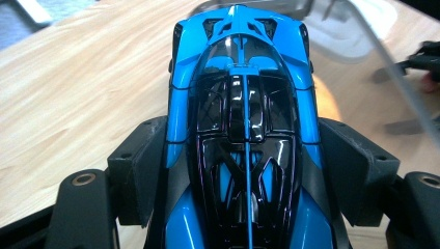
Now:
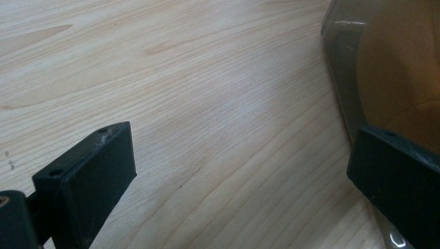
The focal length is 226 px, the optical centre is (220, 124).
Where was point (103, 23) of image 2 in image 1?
[84, 123]
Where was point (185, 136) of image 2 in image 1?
hidden
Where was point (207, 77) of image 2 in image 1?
hidden
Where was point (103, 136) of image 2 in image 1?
on the gripper
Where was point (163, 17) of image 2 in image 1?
[118, 111]
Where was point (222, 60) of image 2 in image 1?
hidden
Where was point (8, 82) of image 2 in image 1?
[42, 172]
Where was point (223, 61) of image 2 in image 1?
hidden
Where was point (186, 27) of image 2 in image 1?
[132, 115]
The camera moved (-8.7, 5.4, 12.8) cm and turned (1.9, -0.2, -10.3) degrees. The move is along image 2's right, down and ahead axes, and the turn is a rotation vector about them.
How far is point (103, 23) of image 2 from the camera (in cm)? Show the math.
Same point in image 1: (84, 123)
Lens distortion: small
Corrected for the turn = (84, 123) rotated by (-1.9, 0.2, 10.3) degrees = (87, 106)
Disparity in y = 106 - 23 = 83 px
Pixels from centre = 106 - 124 = -18 px
Depth = (focal length * move down - pixels from centre * move ahead) / disparity = (226 * 5.4 - (-18) * 12.8) / 83 = (1220.4 - (-230.4)) / 83 = 1450.8 / 83 = 17.5 cm
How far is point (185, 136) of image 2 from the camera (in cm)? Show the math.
Same point in image 1: hidden, so can't triangulate
Estimated depth ≈ 13.5 cm
